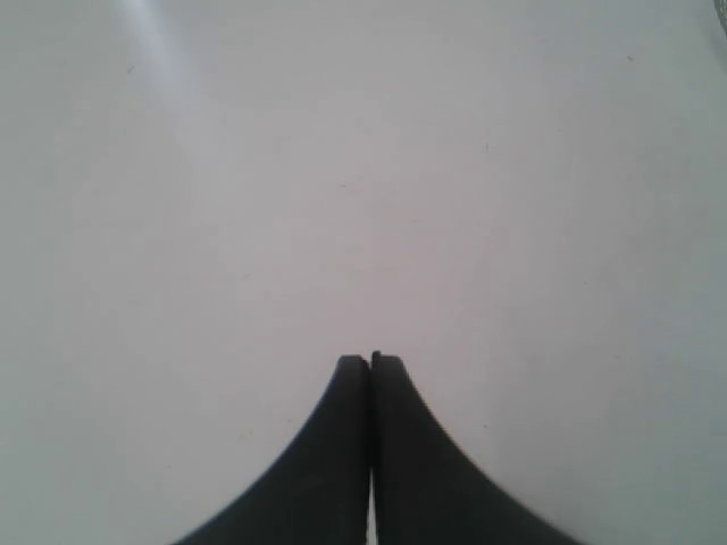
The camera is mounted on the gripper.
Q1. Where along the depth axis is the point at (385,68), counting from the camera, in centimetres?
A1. about 38.6 centimetres

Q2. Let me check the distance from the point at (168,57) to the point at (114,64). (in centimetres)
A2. about 4.3 centimetres

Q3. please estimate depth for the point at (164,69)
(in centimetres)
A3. about 42.4 centimetres

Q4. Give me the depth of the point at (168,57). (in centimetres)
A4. about 43.5 centimetres

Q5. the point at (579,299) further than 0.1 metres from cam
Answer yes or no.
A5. yes

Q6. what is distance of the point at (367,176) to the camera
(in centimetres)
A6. about 31.6 centimetres

